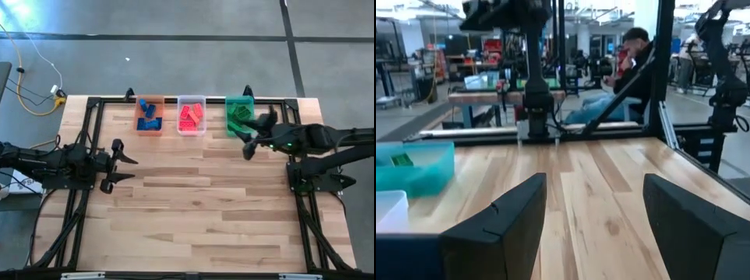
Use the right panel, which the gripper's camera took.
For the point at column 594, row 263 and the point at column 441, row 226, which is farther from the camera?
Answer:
The point at column 441, row 226 is farther.
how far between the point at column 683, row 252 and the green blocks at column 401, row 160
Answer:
About 23.6in apart.
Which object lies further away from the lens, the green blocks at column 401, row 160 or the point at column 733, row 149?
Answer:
The more distant is the point at column 733, row 149.
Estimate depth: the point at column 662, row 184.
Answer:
About 3.6in.
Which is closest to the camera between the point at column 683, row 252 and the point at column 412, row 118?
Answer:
The closer one is the point at column 683, row 252.
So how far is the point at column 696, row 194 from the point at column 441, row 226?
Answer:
Around 17.5in, point to point.
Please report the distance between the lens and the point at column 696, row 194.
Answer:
The point at column 696, row 194 sits about 18.0in away.
